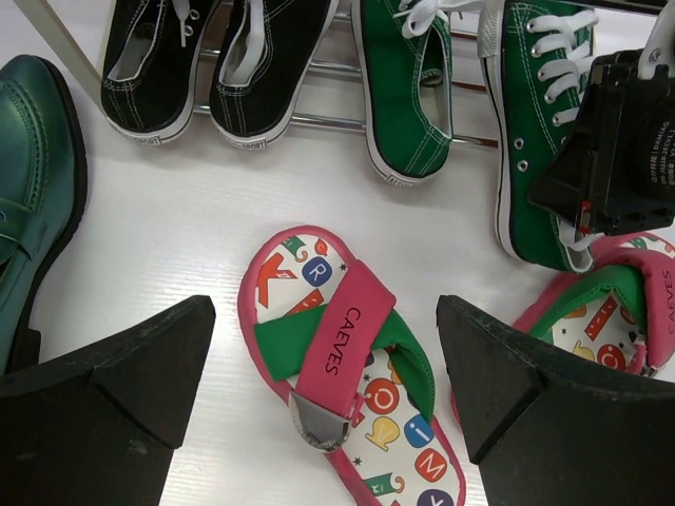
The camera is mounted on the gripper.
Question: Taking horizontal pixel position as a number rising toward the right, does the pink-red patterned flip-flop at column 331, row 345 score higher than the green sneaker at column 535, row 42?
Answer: no

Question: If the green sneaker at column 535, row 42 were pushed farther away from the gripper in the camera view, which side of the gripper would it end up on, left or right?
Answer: right

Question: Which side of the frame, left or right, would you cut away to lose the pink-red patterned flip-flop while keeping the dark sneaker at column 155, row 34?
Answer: right

